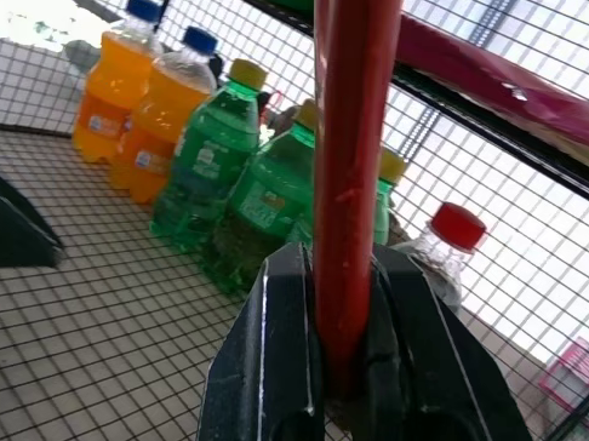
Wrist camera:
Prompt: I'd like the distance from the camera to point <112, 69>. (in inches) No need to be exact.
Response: 16 inches

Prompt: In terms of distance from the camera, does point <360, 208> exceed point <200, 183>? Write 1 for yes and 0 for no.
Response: 0

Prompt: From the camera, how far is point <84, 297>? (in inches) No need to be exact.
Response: 12 inches

